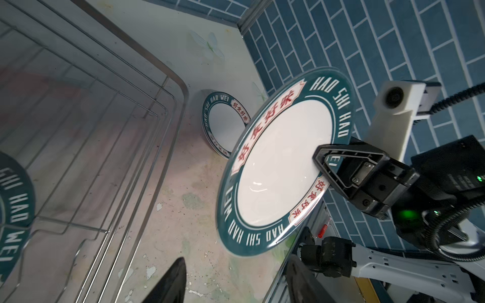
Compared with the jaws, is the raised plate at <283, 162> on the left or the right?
right
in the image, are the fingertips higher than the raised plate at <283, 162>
no
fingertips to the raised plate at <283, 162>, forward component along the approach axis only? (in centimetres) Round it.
8 cm
